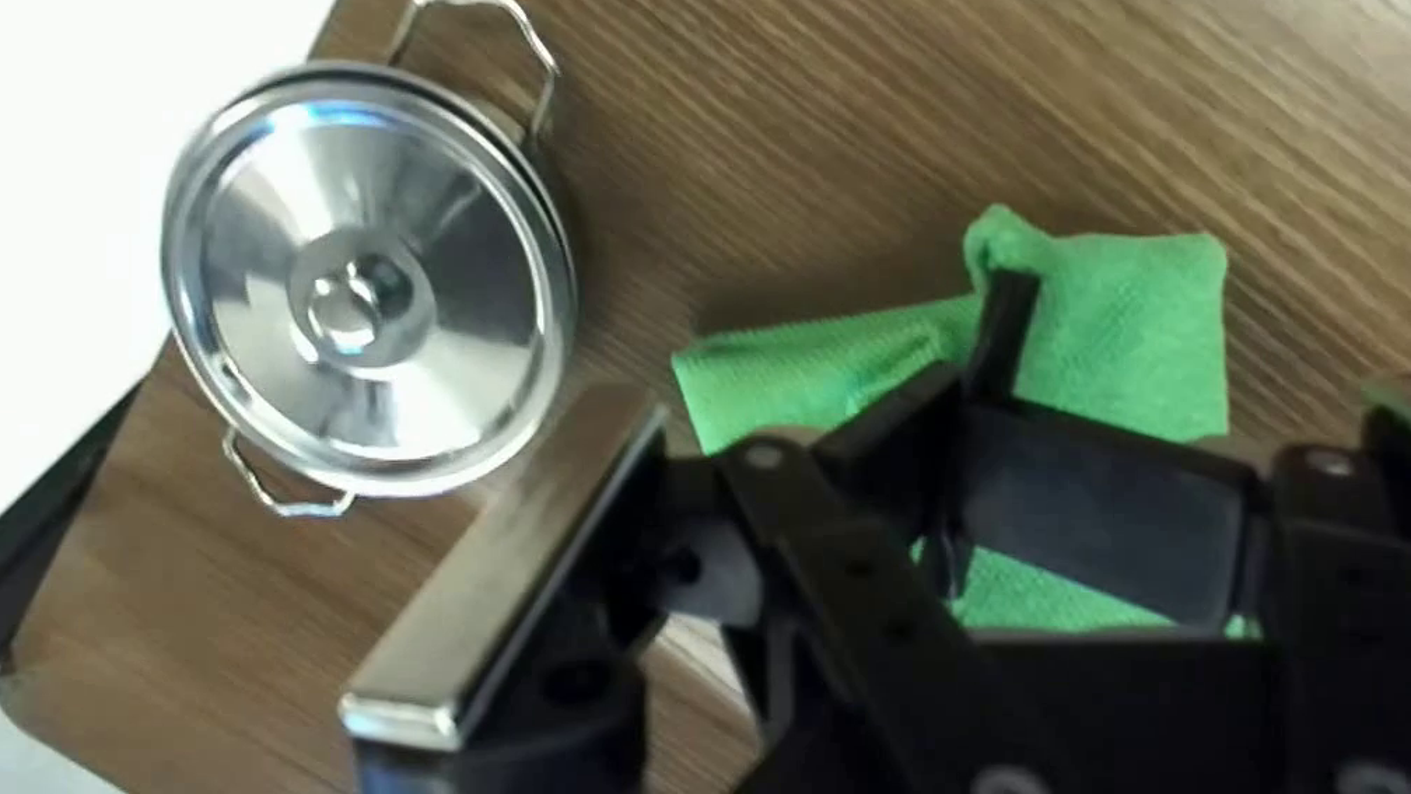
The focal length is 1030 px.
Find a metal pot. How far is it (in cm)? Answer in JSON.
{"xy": [370, 280], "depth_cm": 22.9}
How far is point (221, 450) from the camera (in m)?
0.288
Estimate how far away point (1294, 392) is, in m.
0.252
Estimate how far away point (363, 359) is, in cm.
23.7
